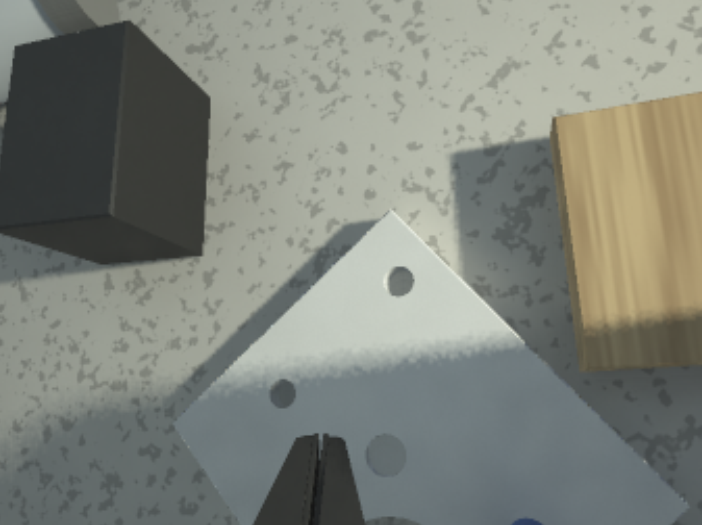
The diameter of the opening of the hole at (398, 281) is 10 millimeters.
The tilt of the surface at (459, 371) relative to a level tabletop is 0°.
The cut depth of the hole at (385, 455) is 3 millimeters.
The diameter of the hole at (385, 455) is 12 millimeters.
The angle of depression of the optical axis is 68°.
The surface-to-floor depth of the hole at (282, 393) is 7 millimeters.
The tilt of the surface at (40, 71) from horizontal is 0°.
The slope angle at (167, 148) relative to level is 90°.
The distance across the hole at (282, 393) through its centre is 9 millimeters.
